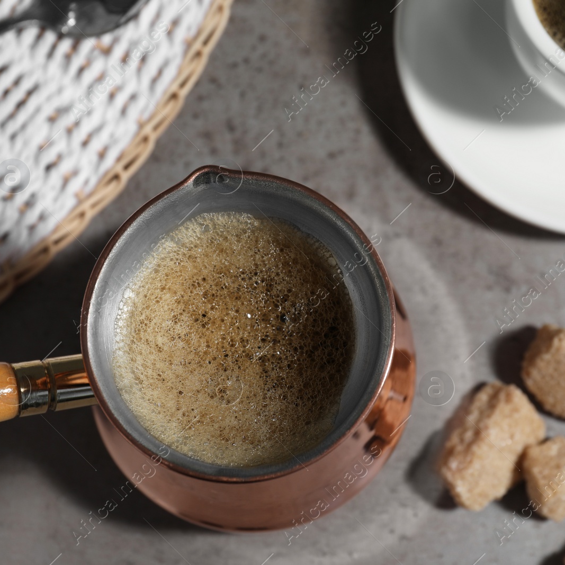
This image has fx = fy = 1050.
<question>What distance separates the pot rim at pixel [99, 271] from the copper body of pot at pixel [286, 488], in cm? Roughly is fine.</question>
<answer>7 cm.</answer>
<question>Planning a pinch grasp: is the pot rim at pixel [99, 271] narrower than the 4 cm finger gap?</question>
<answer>Nope.</answer>
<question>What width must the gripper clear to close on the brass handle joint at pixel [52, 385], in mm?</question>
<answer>14 mm.</answer>
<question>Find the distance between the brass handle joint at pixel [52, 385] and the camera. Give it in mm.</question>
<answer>207 mm.</answer>
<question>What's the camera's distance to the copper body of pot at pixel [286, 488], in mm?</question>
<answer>241 mm.</answer>
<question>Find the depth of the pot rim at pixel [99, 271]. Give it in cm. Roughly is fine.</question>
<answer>20 cm.</answer>
